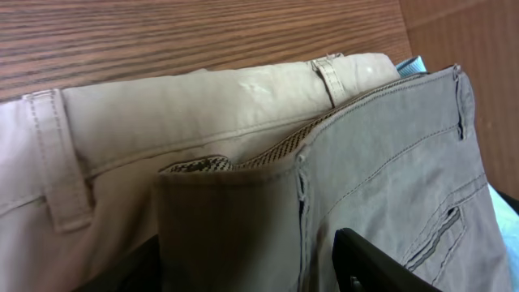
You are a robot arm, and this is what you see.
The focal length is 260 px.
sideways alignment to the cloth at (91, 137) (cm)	6 to the left
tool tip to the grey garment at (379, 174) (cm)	8
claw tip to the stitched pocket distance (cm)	12
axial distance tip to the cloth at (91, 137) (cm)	2
